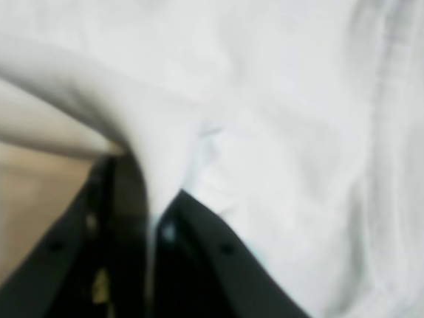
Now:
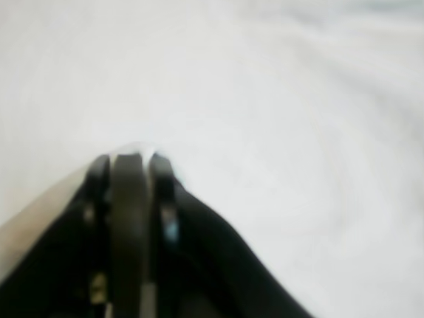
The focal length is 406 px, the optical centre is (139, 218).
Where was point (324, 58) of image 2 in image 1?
out of view
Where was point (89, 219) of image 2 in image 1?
on the gripper
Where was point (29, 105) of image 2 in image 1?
out of view
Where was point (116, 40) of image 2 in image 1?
out of view
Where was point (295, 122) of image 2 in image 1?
out of view
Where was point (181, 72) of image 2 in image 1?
out of view
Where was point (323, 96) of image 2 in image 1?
out of view
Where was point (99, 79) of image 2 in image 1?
out of view
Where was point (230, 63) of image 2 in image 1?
out of view
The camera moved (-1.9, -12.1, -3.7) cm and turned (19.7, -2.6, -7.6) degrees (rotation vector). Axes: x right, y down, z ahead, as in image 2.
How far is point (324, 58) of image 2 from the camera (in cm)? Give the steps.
Match in image 1: out of view, so can't triangulate
Estimated depth ≈ 20.6 cm
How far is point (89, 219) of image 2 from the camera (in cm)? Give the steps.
Match in image 1: it moves with the camera, so can't triangulate
Estimated depth ≈ 9.3 cm
